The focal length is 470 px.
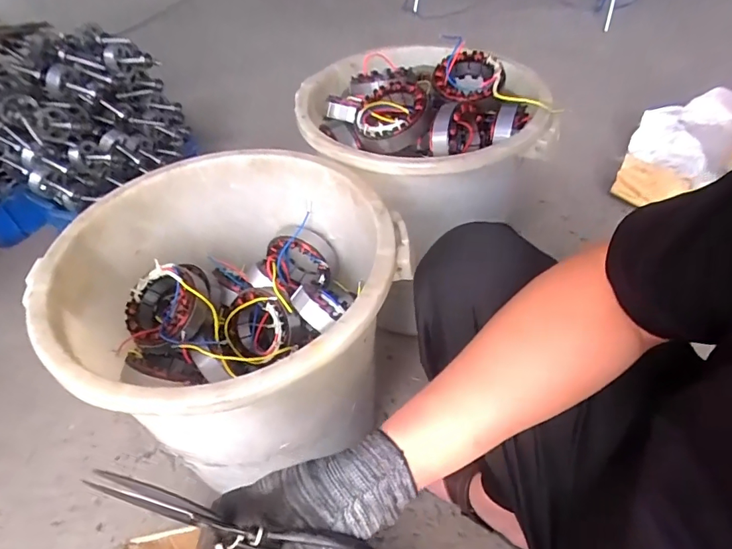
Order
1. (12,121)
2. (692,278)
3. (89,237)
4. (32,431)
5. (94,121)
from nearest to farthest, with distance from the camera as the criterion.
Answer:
(692,278), (89,237), (32,431), (12,121), (94,121)

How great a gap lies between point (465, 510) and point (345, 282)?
1.319 ft

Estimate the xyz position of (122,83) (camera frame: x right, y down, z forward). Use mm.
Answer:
(-610, -477, 1180)

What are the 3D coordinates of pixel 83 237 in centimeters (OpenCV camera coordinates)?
(-36.1, -4.7, 60.1)

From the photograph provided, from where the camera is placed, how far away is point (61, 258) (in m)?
0.557

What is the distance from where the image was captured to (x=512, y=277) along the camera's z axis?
470mm

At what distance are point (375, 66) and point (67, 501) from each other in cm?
94.4

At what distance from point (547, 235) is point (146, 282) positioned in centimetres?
94.2

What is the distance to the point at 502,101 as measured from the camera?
0.716 meters

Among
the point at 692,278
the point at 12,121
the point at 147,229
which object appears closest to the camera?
the point at 692,278

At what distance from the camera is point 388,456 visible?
0.348m

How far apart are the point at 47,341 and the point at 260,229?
14.28 inches

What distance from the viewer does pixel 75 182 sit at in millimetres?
1156

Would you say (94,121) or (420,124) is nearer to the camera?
(420,124)

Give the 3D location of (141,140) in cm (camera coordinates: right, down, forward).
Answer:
(-59.7, -35.7, 125.4)

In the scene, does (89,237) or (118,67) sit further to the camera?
(118,67)

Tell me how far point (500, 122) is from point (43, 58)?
39.23 inches

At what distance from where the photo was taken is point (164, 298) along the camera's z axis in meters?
0.717

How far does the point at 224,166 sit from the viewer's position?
0.692 metres

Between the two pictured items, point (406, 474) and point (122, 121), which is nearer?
point (406, 474)

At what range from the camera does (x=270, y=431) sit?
540mm

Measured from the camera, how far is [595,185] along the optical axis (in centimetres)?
132.5

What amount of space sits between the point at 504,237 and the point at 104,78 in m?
1.078
